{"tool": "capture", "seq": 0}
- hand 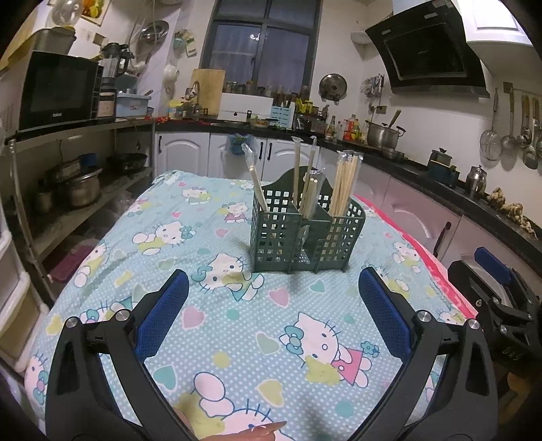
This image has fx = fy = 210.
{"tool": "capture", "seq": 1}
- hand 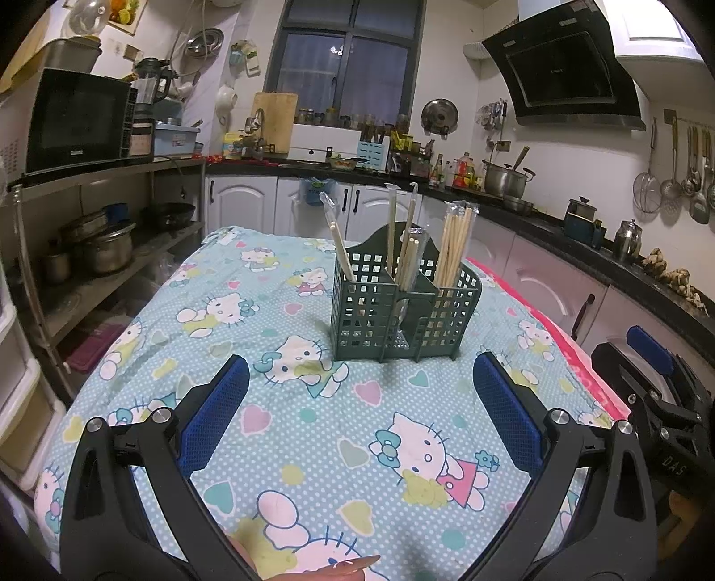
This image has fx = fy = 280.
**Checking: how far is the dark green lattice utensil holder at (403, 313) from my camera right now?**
32.2 centimeters from the camera.

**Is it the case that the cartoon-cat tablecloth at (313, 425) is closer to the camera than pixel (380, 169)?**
yes

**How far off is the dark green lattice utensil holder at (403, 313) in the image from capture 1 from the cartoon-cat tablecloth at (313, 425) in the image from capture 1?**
Looks like 16.3 centimeters.

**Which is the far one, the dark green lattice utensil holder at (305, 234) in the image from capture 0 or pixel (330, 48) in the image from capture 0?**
Pixel (330, 48) in the image from capture 0 is further away.

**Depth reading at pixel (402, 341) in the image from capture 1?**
I'd estimate 34.2 centimeters.

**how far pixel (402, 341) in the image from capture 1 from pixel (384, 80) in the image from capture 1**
roughly 218.3 centimeters

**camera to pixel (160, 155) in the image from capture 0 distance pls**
The depth is 134.3 centimeters.

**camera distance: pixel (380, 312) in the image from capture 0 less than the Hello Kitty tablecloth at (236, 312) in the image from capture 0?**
yes

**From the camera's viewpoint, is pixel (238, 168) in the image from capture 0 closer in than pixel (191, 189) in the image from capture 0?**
no

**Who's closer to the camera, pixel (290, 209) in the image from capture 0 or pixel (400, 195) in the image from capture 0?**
Pixel (290, 209) in the image from capture 0 is closest.

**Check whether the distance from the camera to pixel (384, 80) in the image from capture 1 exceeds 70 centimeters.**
yes

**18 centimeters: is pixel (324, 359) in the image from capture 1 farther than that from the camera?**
yes

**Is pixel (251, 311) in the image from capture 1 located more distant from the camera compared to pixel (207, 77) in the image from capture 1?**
no

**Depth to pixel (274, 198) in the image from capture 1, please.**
About 139.6 centimeters from the camera.

